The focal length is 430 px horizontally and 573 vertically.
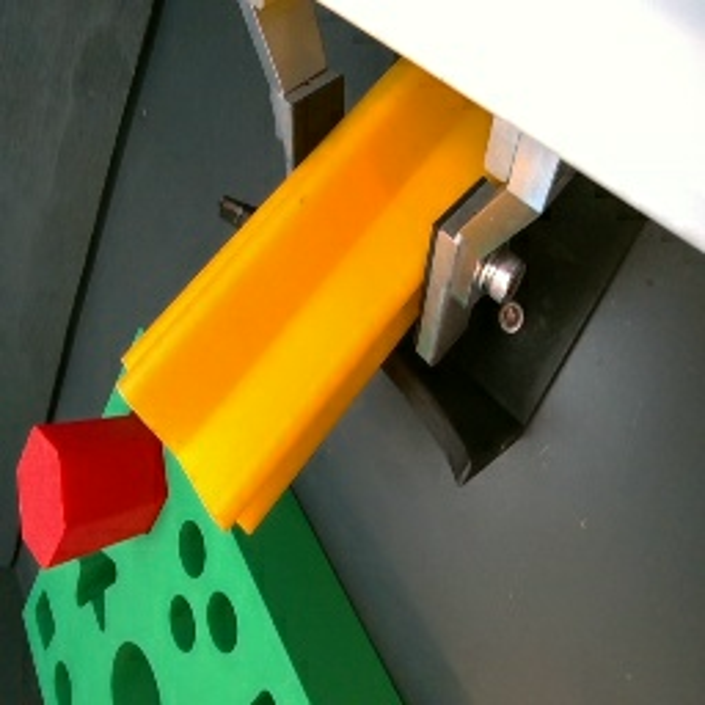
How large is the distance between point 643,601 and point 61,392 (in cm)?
44.5

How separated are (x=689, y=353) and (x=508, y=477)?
7.2 cm

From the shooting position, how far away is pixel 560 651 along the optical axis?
16.9cm

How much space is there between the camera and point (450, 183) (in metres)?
0.129

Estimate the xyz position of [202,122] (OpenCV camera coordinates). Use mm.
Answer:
(-96, -118, 290)

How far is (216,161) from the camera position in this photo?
11.09 inches

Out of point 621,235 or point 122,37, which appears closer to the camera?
point 621,235

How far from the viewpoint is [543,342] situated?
16.7 cm

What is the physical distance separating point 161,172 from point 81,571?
21.4cm

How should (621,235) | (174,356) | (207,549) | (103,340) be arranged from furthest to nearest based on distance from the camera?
(103,340) > (207,549) > (621,235) > (174,356)

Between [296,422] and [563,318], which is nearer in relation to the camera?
[296,422]

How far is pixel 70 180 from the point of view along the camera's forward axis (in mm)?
338

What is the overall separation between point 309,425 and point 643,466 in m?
0.127

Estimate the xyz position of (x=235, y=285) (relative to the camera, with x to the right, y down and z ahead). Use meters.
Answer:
(-0.026, -0.013, 0.105)

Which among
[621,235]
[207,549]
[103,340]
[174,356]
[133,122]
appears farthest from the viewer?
[103,340]

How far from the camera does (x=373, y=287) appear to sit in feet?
0.375

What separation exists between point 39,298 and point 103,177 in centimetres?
10.1

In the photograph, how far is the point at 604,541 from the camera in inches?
6.35

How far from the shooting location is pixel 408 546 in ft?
0.675

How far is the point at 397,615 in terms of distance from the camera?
0.684ft

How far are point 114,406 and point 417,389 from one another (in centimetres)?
20.1

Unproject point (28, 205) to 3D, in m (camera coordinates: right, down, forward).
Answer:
(-0.250, -0.090, 0.339)

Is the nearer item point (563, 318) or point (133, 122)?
point (563, 318)
